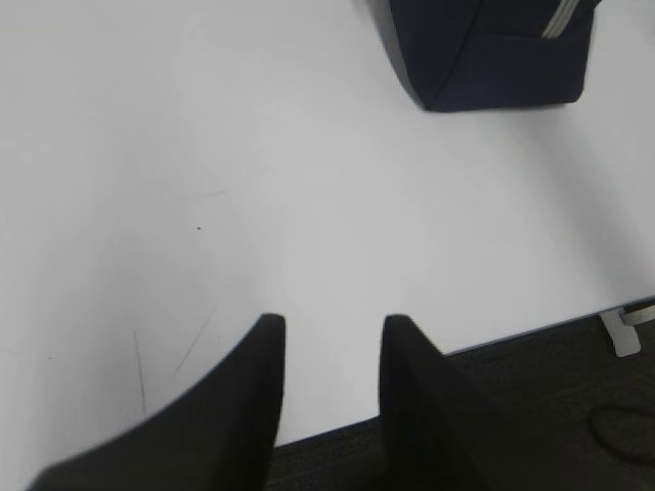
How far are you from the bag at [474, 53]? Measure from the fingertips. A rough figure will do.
32 cm
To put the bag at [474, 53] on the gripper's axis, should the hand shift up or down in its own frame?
up
